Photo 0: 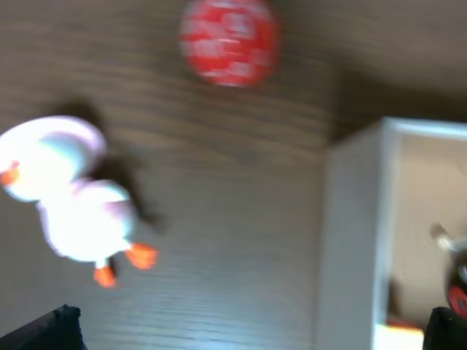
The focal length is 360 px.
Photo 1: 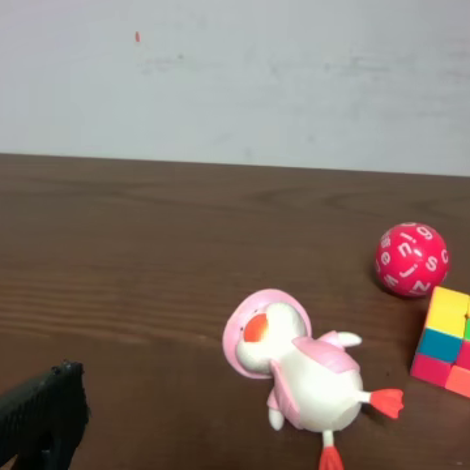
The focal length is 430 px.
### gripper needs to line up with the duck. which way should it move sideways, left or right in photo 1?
right

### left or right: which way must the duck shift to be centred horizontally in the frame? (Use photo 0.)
right

